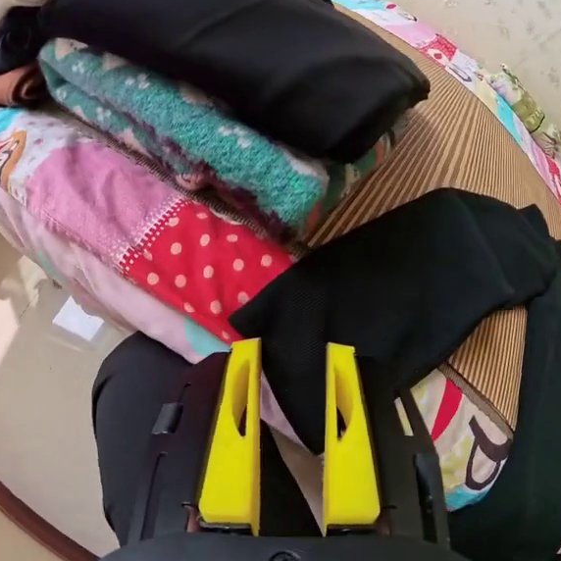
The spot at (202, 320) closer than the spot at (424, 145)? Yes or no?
yes

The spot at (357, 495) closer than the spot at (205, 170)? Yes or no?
yes

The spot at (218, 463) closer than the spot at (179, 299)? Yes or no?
yes

